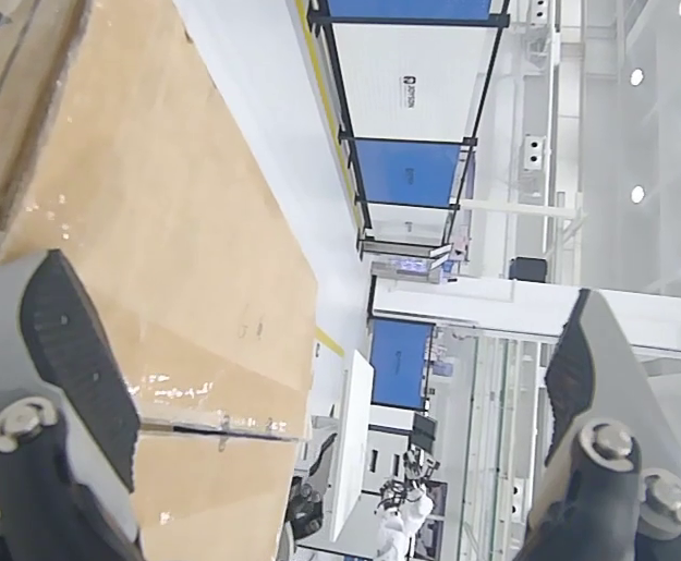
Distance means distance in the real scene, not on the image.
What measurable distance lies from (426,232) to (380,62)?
279.2cm

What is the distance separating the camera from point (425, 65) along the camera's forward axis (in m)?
3.288

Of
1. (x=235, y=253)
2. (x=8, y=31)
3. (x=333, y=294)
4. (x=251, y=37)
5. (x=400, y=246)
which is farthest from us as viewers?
(x=400, y=246)

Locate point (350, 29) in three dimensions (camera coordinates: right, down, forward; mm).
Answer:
(60, -1500, 3067)

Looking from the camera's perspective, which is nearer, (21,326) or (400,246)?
(21,326)

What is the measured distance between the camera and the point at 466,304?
628.0 cm

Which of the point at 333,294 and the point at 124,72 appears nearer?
the point at 124,72

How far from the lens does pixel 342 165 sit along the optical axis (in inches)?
178.00

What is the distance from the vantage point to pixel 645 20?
6209 mm

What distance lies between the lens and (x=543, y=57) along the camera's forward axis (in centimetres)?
659.1

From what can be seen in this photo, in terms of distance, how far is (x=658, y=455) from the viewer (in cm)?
8.6

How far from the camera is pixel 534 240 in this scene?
21.679ft

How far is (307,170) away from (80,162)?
348.6 cm

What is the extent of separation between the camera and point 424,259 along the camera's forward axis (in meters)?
6.200

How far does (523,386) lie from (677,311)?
2112 millimetres

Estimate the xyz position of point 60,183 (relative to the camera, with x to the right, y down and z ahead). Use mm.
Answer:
(-61, -21, 111)

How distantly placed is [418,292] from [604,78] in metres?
3.639

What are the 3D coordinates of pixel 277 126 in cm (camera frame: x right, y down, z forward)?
(-33.6, -82.7, 277.0)

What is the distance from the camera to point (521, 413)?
7006 millimetres

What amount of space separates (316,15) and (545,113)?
4567mm

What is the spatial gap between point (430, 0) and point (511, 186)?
13.840ft

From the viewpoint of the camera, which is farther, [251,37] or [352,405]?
[251,37]

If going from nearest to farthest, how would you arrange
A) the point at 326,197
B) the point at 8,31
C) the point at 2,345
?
the point at 2,345 < the point at 8,31 < the point at 326,197
